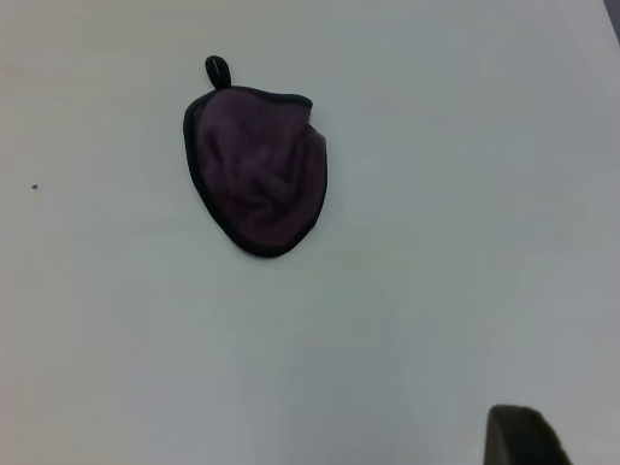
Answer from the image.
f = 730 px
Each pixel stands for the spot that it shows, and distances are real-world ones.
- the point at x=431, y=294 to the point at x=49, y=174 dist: 31.5 cm.
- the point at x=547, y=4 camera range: 73.6 cm.
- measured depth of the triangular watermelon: Triangular watermelon not found.
